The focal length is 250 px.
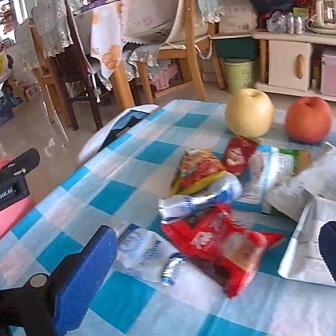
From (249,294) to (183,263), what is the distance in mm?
74

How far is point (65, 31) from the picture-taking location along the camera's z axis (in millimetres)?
1141

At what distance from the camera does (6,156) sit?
1.865m

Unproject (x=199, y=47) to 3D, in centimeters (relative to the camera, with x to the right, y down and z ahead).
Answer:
(17.7, -76.4, 146.5)

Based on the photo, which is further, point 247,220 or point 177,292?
point 247,220

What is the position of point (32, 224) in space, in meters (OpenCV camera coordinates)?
(-0.213, 0.086, 0.343)

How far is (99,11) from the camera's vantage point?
119.8 centimetres

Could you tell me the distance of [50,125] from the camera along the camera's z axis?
2.068 meters

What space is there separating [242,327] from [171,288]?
7.8 cm

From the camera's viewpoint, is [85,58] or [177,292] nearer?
[177,292]

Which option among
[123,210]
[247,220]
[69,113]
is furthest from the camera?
[69,113]

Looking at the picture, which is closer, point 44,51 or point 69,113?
point 44,51

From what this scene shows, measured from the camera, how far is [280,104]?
136.2 cm

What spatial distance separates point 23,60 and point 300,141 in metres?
2.074

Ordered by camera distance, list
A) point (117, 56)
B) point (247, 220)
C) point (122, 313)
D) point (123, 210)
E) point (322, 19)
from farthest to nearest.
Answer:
point (117, 56), point (322, 19), point (123, 210), point (247, 220), point (122, 313)

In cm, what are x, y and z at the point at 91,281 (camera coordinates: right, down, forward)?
(-3.2, 4.4, 8.9)

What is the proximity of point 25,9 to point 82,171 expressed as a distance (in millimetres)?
4554

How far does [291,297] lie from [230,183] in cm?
13.6

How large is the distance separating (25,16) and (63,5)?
11.223 feet

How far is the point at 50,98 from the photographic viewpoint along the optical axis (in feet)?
6.907

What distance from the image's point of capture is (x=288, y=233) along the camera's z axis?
23.9 centimetres

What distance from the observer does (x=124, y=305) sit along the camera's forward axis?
222 mm

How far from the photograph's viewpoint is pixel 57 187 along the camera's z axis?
0.392 metres
